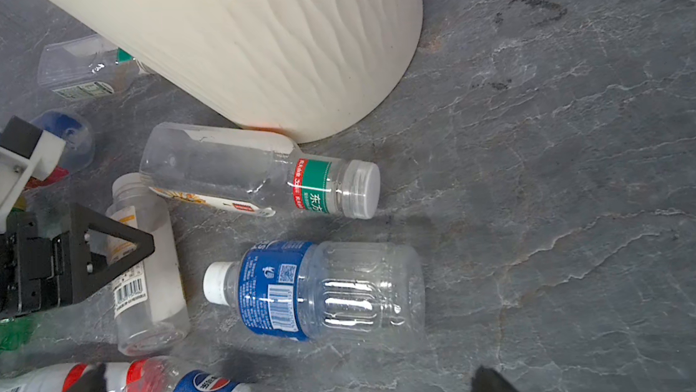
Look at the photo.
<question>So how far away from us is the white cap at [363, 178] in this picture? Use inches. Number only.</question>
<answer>11.8</answer>
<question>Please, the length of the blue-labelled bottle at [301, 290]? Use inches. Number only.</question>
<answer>6.4</answer>
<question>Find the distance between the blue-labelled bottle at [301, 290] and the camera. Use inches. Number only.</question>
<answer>10.8</answer>
